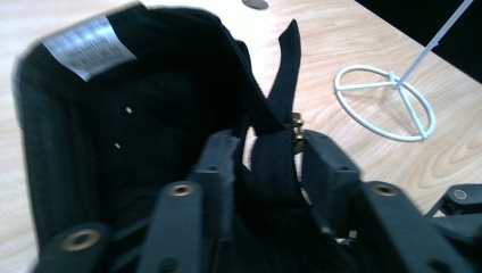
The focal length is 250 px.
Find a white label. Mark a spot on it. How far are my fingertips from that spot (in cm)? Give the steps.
Where the fingertips would meet: pixel (262, 153), depth ≈ 11.4 cm
White label: pixel (91, 54), depth ≈ 11.9 cm
Forward = object depth − fingertip depth = 11.9 − 11.4 = 0.5 cm
Right of the fingertips ≈ -8.2 cm
Down from the fingertips ≈ -4.8 cm
Total distance = √(forward² + right² + down²) = √(0.5² + (-8.2)² + (-4.8)²) = 9.5 cm
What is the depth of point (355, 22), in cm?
46.3
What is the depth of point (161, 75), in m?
0.161
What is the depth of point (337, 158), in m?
0.082
